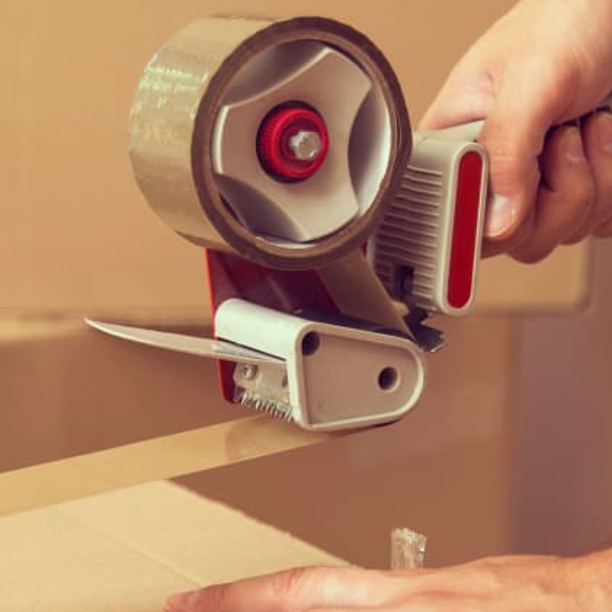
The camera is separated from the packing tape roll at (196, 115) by 0.87 m.
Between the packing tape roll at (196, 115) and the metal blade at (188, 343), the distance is 0.10 m.
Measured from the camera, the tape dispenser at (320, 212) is 0.90 m away.
